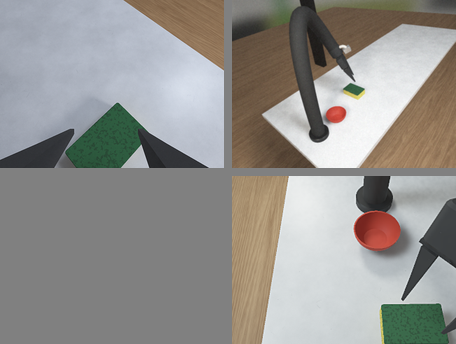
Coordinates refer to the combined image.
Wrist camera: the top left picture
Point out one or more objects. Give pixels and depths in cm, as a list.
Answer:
- sponge (107, 141): 21.4 cm

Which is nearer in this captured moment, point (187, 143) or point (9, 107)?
point (187, 143)

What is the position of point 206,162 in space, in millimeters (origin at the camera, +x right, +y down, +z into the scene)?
(151, 126, 237)

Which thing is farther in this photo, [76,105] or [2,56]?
[2,56]

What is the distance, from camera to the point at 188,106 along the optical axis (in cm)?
27.5

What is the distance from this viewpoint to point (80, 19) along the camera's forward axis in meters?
0.362

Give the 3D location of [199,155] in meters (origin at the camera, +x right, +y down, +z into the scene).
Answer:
(0.143, 0.117, 0.241)

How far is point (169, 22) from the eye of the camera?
1.238 meters

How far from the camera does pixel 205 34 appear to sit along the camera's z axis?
118.8 cm

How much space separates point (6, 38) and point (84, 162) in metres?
0.319

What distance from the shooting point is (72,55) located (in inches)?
12.51

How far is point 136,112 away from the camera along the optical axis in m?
0.269

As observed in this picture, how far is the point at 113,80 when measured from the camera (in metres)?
0.294

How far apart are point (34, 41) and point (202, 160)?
39.9 cm

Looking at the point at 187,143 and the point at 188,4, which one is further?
the point at 188,4

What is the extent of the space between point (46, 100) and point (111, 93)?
12.2cm

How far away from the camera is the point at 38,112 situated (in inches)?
10.53

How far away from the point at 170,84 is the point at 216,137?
0.115 metres
